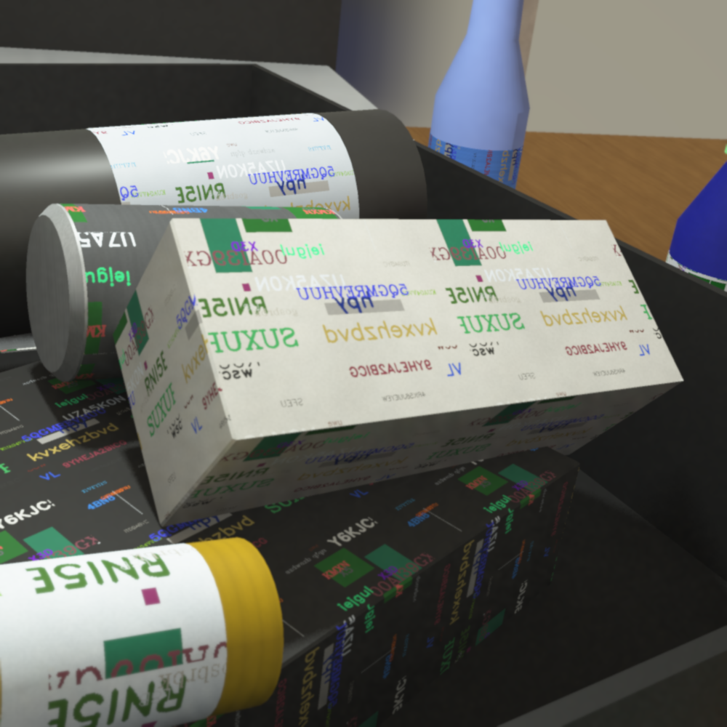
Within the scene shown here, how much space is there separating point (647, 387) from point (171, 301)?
0.174m

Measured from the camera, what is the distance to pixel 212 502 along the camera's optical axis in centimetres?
30.3

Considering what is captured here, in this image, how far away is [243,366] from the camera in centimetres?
26.9

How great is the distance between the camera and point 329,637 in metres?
0.275

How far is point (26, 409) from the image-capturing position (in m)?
0.363

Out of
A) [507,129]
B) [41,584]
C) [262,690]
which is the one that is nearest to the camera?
[41,584]

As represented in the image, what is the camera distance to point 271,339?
0.278m

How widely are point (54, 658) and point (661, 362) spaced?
9.51 inches

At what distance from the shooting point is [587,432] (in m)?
0.382

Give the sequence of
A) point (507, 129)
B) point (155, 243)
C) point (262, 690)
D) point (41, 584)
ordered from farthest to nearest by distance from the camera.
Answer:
point (507, 129)
point (155, 243)
point (262, 690)
point (41, 584)

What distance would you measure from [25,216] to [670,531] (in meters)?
0.313

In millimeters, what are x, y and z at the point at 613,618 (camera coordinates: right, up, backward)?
(101, -103, -386)

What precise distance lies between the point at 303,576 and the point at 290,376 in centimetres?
6.5

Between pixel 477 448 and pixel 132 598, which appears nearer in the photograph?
pixel 132 598

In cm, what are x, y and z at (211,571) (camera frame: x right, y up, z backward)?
(-3.6, -4.9, -22.7)

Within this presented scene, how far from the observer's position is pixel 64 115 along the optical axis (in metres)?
0.671

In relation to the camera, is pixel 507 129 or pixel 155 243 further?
pixel 507 129

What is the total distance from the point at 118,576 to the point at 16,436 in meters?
0.150

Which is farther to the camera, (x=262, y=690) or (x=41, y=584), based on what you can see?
(x=262, y=690)

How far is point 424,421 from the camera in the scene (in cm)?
29.6

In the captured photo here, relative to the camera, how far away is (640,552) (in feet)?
1.402

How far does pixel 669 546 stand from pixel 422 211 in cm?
19.9

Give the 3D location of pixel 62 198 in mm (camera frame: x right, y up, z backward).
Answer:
(-124, 68, -397)
